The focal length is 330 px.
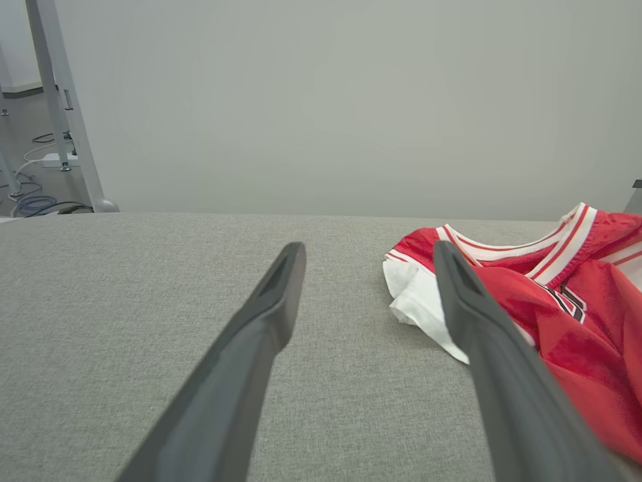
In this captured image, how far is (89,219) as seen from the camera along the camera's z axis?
1.418 feet

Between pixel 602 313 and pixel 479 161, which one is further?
pixel 479 161

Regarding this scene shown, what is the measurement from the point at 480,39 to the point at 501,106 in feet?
0.427

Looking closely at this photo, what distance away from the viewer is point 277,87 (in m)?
0.583

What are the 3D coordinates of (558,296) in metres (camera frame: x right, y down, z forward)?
(0.200, 0.048, 0.255)

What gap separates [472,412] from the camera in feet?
0.709

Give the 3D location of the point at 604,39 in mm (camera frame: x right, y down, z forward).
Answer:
(518, -371, 516)

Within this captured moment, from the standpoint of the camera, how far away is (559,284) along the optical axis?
0.908 feet

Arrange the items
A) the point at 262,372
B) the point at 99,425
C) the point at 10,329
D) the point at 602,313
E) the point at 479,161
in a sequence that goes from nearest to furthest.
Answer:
1. the point at 262,372
2. the point at 99,425
3. the point at 602,313
4. the point at 10,329
5. the point at 479,161

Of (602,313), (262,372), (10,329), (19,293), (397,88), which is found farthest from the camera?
(397,88)

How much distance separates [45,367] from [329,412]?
0.198m

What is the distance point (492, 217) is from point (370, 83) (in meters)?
0.416

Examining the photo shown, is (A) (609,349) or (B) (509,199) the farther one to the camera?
(B) (509,199)

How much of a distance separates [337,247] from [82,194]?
1279 mm

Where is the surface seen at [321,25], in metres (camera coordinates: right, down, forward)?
(0.000, -0.356, 0.526)

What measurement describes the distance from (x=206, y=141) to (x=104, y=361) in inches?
19.12

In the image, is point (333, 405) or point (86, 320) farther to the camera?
point (86, 320)

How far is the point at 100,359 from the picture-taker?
24.6 centimetres

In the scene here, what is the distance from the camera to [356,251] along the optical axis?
1.229 feet

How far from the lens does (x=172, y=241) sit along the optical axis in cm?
37.9

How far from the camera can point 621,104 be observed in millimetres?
577

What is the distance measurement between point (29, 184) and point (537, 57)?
168.8 centimetres

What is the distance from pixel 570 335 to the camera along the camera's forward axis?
0.225m
